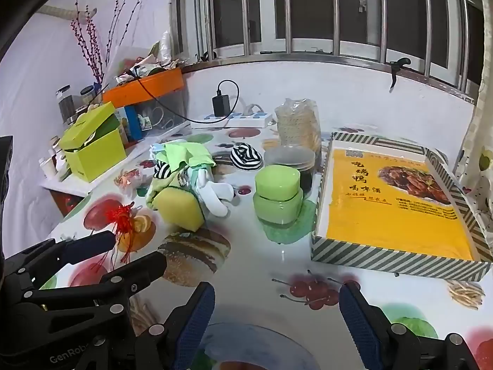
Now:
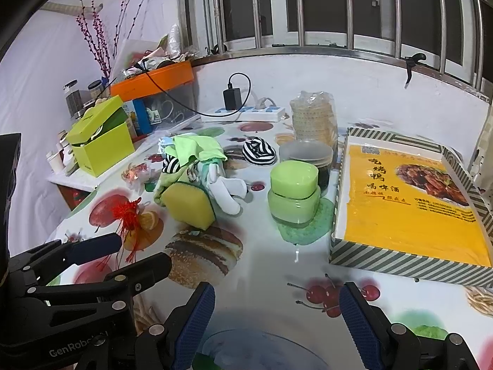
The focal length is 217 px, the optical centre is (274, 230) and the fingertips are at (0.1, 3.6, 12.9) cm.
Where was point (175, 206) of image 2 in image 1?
[166, 210]
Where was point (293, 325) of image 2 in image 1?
[278, 318]
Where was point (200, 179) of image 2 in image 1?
[190, 183]
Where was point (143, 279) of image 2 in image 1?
[138, 279]
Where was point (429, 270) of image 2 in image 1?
[408, 264]
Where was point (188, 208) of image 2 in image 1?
[179, 212]
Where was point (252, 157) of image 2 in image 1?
[239, 162]
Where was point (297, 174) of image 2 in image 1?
[281, 177]
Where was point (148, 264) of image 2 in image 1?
[143, 264]
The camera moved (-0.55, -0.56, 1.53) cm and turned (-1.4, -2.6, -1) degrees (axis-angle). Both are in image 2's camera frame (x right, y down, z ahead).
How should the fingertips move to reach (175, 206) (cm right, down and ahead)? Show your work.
Match in image 1: (166, 210)
Lens distortion: too large to triangulate
Depth by eye ≈ 23.6 cm
Right of the camera ≈ -11.7 cm
Down from the camera ≈ -2.8 cm
Offset = (right, down, depth) - fingertips = (-11.7, -2.8, 23.6) - (0.1, 3.6, 12.9) = (-11.8, -6.4, 10.7) cm
Between the fingers? no
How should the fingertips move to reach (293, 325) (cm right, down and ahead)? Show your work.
Match in image 1: (278, 318)
Lens distortion: too large to triangulate
Depth by eye ≈ 16.6 cm
Right of the camera ≈ 1.6 cm
Down from the camera ≈ 7.9 cm
Offset = (right, down, depth) - fingertips = (1.6, 7.9, 16.6) - (0.1, 3.6, 12.9) = (1.5, 4.3, 3.7) cm
Between the fingers? no
